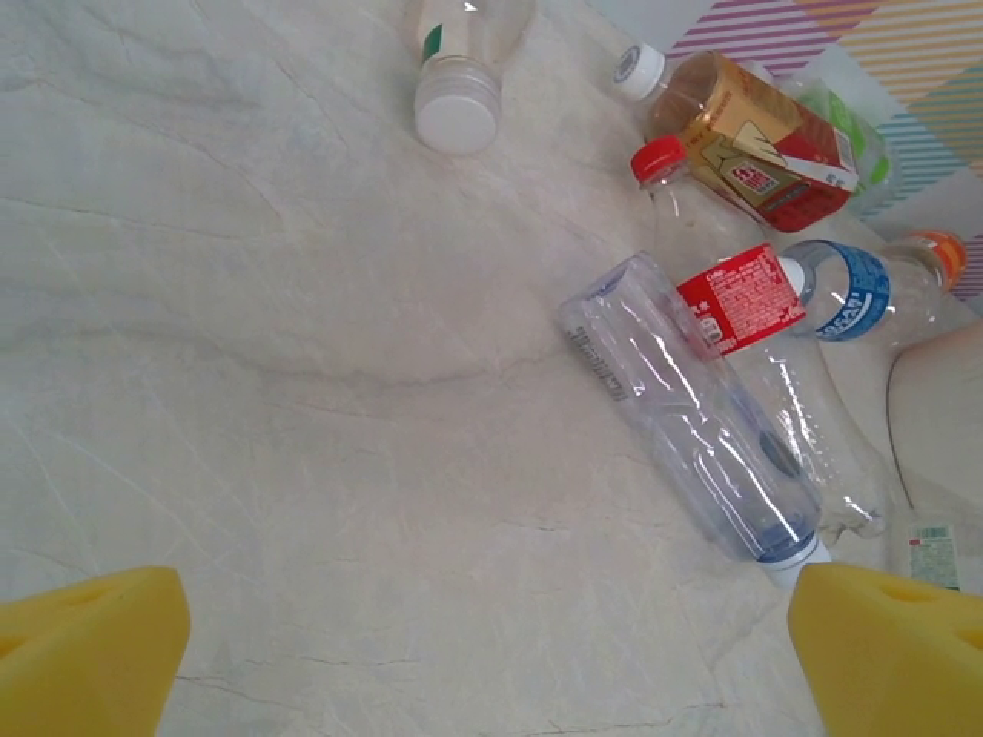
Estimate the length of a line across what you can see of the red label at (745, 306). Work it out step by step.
Physical size ≈ 4.5 cm
Endpoints: (721, 262), (762, 338)
Apparent size = √((762 - 721)² + (338 - 262)²) = 86 px
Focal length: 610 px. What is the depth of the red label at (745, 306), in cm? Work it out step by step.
Depth = focal length × physical size / apparent size = 610 × 4.5 / 86 = 31.9 cm
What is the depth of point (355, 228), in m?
0.27
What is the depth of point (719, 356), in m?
0.29
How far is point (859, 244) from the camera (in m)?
0.52
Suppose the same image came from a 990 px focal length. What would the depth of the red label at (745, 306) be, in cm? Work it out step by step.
Depth = focal length × physical size / apparent size = 990 × 4.5 / 86 = 51.8 cm
